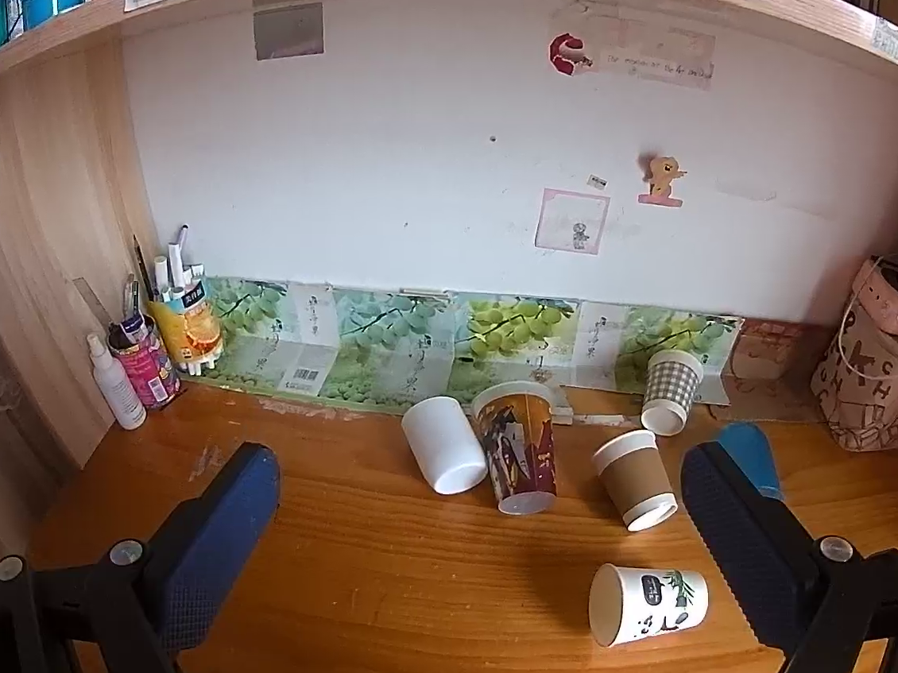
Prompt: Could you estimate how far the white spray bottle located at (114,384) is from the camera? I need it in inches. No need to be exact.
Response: 18

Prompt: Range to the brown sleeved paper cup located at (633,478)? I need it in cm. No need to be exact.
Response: 42

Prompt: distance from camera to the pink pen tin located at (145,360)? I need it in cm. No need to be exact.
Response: 49

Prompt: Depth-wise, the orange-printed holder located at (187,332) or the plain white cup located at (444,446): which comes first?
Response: plain white cup

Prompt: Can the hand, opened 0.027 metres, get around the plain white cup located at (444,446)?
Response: No

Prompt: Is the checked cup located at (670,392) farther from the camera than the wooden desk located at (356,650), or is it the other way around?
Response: checked cup

